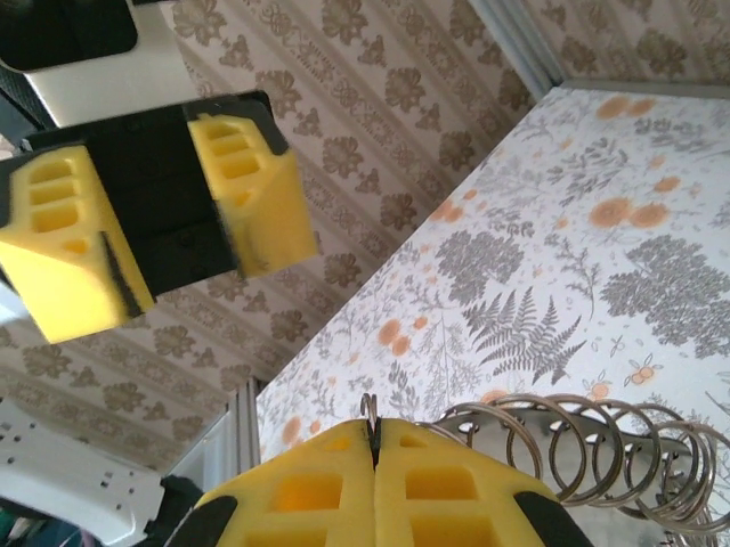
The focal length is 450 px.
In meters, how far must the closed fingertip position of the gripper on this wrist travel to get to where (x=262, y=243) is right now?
0.056

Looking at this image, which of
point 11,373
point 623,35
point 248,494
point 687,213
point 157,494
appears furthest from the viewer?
point 11,373

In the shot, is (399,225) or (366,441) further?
(399,225)

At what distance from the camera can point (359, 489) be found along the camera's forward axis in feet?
0.211

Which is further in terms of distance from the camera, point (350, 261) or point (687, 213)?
point (350, 261)

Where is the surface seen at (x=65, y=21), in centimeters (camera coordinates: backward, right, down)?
(-13.6, -9.3, -7.8)

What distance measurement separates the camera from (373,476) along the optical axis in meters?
0.068

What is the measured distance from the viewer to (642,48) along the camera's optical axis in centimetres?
53.6

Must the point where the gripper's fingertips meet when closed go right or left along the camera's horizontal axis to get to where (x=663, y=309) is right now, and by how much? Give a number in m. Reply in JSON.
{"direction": "right", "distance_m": 0.242}

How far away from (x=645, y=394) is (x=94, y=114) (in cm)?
38.7

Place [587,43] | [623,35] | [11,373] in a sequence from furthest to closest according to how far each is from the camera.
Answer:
[11,373] → [587,43] → [623,35]

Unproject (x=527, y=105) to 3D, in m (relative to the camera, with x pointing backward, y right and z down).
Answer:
(-0.755, 0.271, -0.286)

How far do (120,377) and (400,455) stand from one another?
827mm

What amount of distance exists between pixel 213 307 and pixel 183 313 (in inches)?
2.00

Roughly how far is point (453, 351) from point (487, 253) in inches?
5.46

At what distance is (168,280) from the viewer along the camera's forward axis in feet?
0.575

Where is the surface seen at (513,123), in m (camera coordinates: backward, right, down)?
(-0.762, 0.250, -0.257)

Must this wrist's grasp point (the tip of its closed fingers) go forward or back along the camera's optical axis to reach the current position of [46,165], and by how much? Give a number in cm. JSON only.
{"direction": "forward", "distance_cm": 3.5}

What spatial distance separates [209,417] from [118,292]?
827mm

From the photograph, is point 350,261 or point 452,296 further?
point 350,261

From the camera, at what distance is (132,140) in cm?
15.6

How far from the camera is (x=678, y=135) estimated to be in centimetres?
46.0

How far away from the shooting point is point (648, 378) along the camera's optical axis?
1.119 feet

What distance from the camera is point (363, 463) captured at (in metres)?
0.071

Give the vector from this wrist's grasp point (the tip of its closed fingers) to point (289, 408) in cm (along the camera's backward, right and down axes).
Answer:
(-58.3, -12.2, 17.0)

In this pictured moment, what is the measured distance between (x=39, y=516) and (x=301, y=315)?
1.512ft

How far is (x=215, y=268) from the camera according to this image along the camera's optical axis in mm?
182
